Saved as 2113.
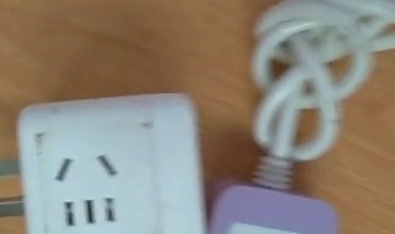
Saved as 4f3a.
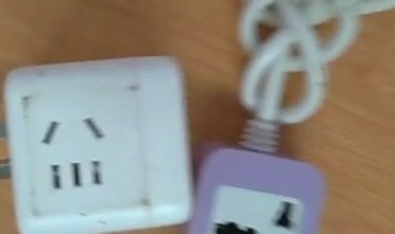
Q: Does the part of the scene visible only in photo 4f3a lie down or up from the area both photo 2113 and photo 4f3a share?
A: down
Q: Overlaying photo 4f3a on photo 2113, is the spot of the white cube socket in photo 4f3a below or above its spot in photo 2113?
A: above
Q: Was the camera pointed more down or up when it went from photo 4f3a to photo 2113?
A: up
